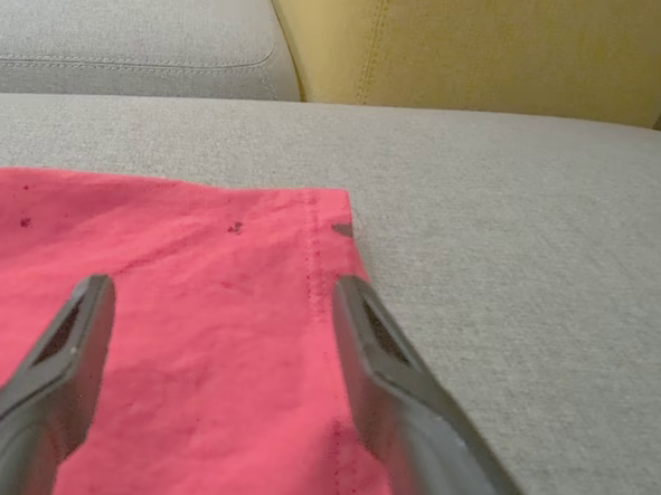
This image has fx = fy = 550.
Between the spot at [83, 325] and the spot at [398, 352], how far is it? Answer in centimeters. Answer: 5.3 centimeters
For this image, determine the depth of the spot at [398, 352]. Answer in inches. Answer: 3.6 inches
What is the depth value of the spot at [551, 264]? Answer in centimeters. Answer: 24.1 centimeters
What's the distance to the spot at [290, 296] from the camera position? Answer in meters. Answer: 0.177 meters
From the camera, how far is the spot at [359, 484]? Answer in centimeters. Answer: 13.3 centimeters
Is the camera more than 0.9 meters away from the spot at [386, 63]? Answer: no
